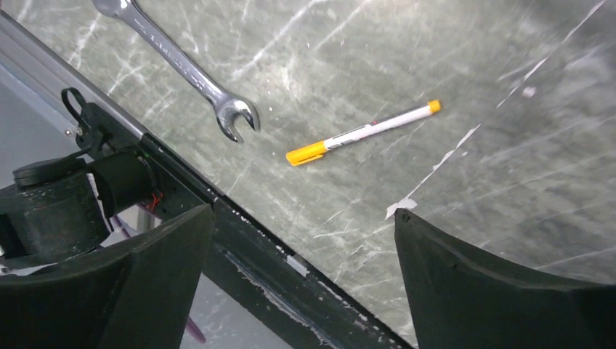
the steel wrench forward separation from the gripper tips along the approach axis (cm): 16.4
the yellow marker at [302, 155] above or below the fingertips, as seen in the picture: above
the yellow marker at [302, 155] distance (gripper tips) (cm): 15.3
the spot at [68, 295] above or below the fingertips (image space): below
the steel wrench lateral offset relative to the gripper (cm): left: 7.4
